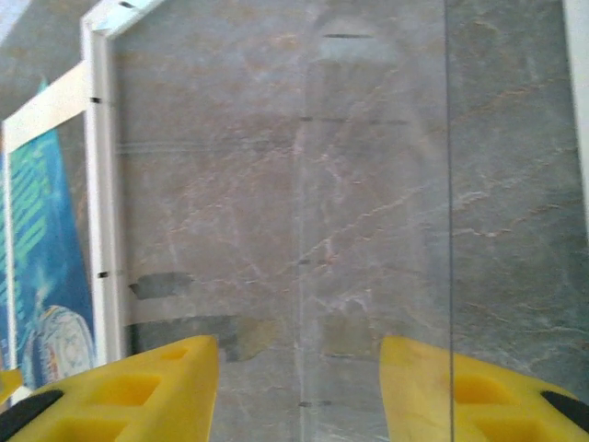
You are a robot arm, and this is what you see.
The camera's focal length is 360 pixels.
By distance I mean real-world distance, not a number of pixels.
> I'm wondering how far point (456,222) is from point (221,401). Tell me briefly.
Looks like 18.8 cm.
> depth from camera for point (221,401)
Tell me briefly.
Roughly 23.7 cm.
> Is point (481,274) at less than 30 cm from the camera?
yes
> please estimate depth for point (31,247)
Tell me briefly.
About 43.8 cm from the camera.
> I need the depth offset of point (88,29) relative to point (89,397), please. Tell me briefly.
Close to 22.8 cm.
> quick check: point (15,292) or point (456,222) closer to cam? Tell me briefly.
Point (456,222) is the nearer one.
